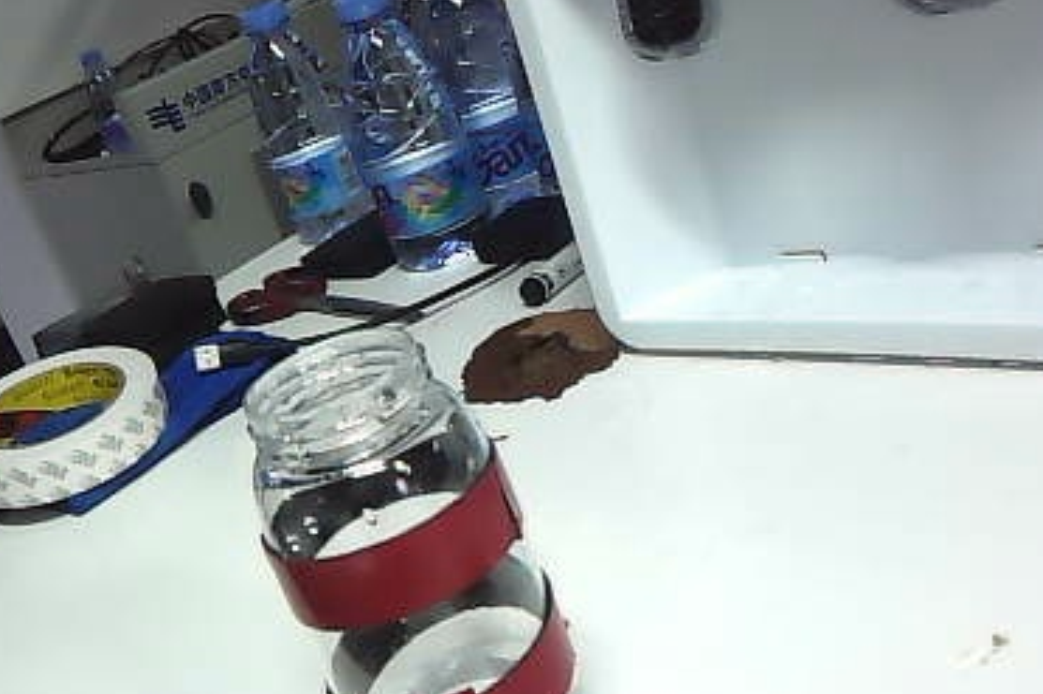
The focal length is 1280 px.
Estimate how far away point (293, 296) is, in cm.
81.4
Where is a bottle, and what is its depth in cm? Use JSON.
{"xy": [414, 164], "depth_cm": 73.8}
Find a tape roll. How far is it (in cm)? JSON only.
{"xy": [4, 473], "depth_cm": 63.2}
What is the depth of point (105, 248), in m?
2.53
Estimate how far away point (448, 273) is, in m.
0.75
